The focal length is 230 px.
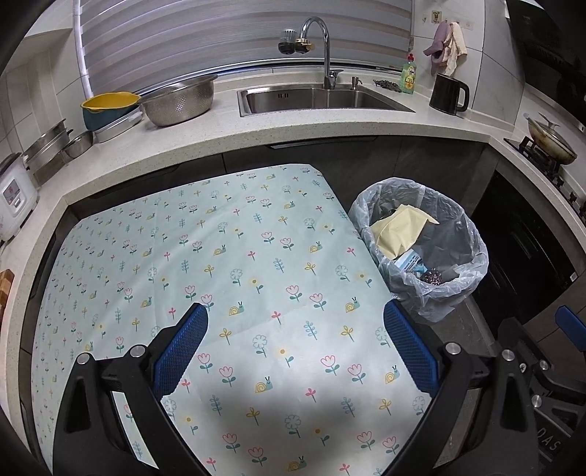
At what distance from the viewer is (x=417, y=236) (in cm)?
35.3

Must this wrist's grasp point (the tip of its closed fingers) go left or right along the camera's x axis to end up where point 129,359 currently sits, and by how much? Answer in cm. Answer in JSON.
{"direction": "left", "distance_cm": 6.1}

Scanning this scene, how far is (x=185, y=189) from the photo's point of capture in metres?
0.425

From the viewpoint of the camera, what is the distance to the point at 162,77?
0.680 meters

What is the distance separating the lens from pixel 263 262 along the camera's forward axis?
0.297 m

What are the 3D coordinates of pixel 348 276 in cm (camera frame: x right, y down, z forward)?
(6.9, 5.0, 27.8)

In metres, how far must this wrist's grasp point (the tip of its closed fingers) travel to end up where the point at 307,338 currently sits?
0.124

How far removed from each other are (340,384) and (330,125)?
505mm

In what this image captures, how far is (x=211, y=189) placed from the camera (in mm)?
417

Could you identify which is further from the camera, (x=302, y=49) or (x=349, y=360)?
(x=302, y=49)

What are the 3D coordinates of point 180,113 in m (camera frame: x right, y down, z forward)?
(-0.327, -0.359, 0.520)

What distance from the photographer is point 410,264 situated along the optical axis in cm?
33.2

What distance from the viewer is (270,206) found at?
0.372m

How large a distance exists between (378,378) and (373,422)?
5.1cm

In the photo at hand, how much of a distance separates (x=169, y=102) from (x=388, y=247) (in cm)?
65.1

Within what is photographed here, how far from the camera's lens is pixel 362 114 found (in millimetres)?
523

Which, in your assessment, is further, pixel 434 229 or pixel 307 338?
pixel 434 229

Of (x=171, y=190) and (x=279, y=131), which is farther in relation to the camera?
(x=279, y=131)

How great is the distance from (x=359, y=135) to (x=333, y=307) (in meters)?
0.452

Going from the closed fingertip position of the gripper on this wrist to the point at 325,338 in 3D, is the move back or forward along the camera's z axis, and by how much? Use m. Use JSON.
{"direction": "forward", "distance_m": 0.096}

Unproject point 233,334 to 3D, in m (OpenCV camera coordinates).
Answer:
(-0.068, 0.110, 0.232)

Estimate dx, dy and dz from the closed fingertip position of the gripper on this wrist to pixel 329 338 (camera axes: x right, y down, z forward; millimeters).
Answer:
(39, 75, 96)

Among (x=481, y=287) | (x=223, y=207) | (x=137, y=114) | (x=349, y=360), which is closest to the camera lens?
(x=349, y=360)

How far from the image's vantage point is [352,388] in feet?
0.616

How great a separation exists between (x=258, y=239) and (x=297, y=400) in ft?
0.725

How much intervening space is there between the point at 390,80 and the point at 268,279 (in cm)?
120.6

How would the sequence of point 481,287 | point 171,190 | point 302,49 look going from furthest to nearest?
point 481,287, point 302,49, point 171,190
